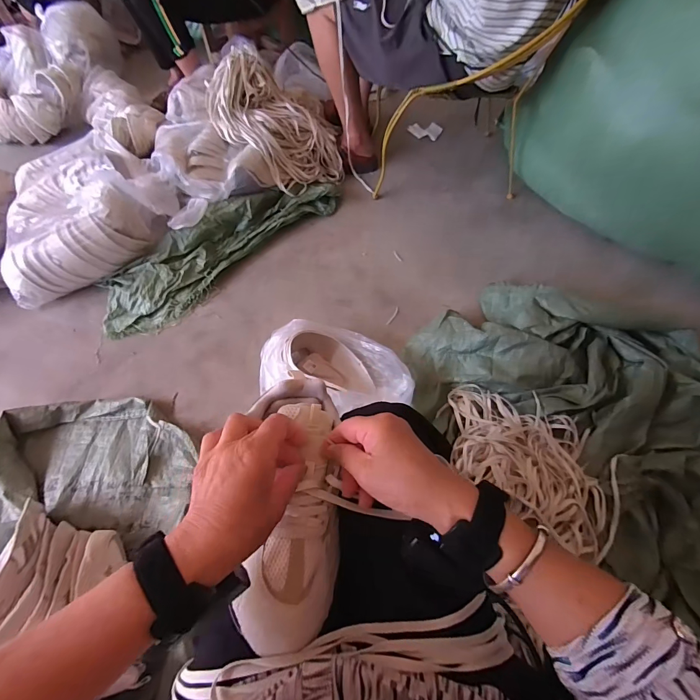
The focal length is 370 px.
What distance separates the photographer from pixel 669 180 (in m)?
0.87

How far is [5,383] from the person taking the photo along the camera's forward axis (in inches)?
36.20

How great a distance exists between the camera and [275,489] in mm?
298

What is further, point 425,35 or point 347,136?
point 347,136

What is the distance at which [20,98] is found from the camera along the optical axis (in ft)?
4.36

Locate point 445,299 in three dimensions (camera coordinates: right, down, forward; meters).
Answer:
(0.266, -0.140, 1.019)

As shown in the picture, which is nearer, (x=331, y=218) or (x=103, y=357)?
(x=103, y=357)

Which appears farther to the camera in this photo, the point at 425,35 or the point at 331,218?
the point at 331,218

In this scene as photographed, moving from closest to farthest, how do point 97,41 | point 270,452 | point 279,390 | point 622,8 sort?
point 270,452 < point 279,390 < point 622,8 < point 97,41

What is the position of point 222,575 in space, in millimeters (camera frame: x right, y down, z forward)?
(-91, 161, 263)

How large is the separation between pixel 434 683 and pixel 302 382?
0.30 meters

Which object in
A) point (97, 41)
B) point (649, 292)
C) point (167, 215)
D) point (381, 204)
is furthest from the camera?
point (97, 41)

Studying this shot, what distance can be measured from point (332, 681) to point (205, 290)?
0.93 metres

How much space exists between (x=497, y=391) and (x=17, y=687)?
853 millimetres

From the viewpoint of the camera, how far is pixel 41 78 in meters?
1.36

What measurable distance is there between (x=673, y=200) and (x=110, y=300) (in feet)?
4.78

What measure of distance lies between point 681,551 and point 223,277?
1.20 metres

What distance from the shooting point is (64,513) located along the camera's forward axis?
747 mm

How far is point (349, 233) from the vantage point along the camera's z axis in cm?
116.8

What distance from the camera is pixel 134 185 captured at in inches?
40.75

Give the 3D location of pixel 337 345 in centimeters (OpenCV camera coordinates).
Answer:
(-3.1, -1.0, 88.9)

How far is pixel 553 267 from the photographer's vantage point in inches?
43.65

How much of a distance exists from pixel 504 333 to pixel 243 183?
0.85m
